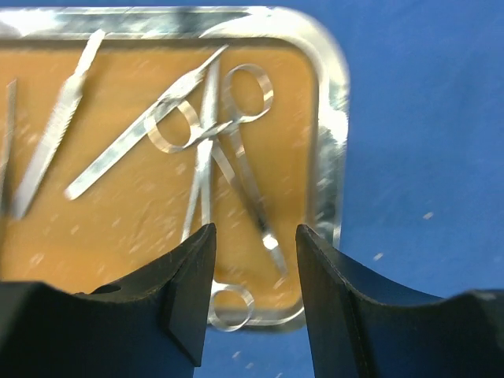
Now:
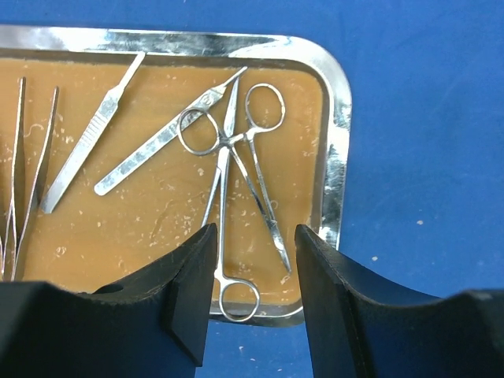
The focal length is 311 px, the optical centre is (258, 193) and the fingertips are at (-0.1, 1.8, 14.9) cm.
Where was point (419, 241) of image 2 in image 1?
[424, 240]
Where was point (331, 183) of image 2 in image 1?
[327, 175]
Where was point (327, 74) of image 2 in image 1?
[318, 51]
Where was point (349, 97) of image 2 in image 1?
[346, 76]
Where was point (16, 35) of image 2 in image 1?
out of view
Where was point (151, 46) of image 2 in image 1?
[113, 26]
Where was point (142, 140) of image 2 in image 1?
[113, 135]
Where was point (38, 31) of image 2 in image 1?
out of view
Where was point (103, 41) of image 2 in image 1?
[56, 24]
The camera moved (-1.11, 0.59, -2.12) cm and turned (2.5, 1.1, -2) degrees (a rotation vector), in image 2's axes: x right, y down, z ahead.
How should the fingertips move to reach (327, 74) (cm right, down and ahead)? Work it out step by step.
Match in image 1: (318, 51)
Lens distortion: small
With the camera's turn undone = (318, 51) rotated by (-2.5, -1.1, 2) degrees = (315, 70)
Parallax in x = 315 - 327 = -12 px
Pixels from centre = 315 - 258 = 57 px
Depth = (focal length × move right - pixels from centre × move ahead) / parallax = (311 × (-1.11) - 57 × (-2.12)) / (-12) = (-345.21 - (-120.84)) / (-12) = -224.37 / (-12) = 18.7 cm
Right of the camera = (x - centre x) × depth / focal length = (327 - 258) × 18.7 / 311 = 4.1 cm
Down from the camera = (y - centre y) × depth / focal length = (74 - 193) × 18.7 / 311 = -7.2 cm
Offset = (right, down, depth) - fingertips = (4.1, -7.2, 18.7) - (-0.1, 1.8, 14.9) = (4.2, -9.0, 3.8) cm
Would the fingertips close on that exact spot? no
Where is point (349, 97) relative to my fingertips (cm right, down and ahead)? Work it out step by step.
Match in image 1: (346, 76)
Lens distortion: small
With the camera's turn undone = (346, 76) rotated by (-2.5, -1.1, 2) degrees = (342, 95)
Parallax in x = 342 - 349 = -7 px, too small to triangulate
Depth ≈ 18.0 cm
Right of the camera = (x - centre x) × depth / focal length = (349 - 258) × 18.0 / 311 = 5.3 cm
Down from the camera = (y - centre y) × depth / focal length = (97 - 193) × 18.0 / 311 = -5.6 cm
Offset = (right, down, depth) - fingertips = (5.3, -5.6, 18.0) - (-0.1, 1.8, 14.9) = (5.4, -7.4, 3.1) cm
Would the fingertips close on that exact spot? no
